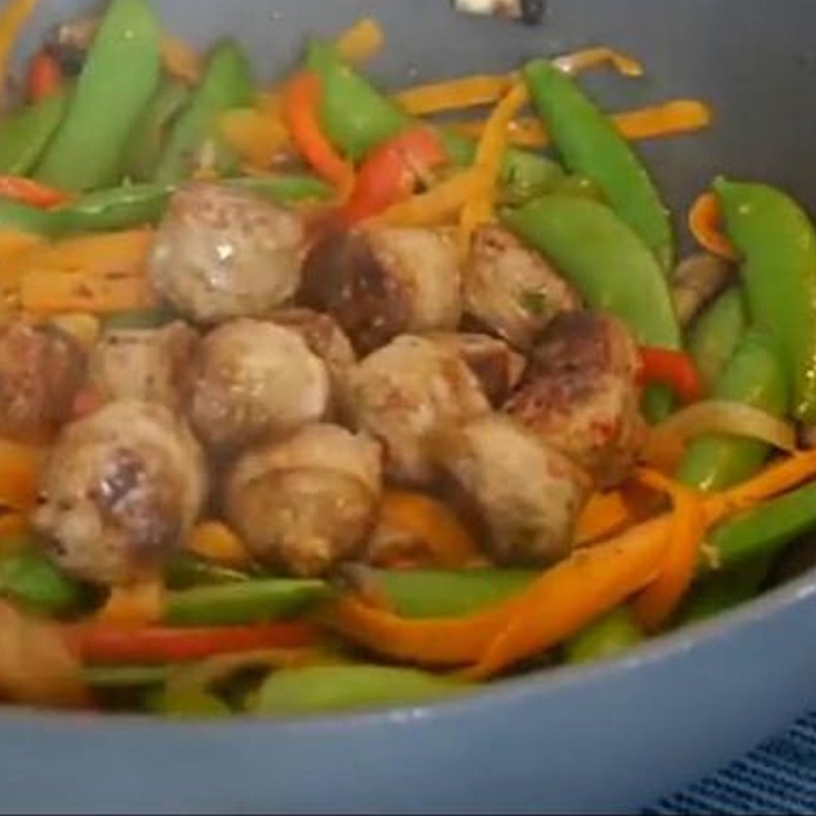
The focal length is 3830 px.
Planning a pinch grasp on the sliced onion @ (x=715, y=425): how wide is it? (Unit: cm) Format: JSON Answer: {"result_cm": 0.8}
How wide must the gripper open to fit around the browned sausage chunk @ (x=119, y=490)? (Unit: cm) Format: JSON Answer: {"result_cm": 3.2}
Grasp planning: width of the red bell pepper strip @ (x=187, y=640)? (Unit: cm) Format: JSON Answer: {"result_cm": 0.7}
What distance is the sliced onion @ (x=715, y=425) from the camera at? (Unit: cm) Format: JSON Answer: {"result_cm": 83.3}
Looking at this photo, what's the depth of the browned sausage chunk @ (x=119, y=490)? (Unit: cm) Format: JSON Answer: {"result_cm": 77.6}
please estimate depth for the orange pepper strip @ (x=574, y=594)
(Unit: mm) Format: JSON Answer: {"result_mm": 763}
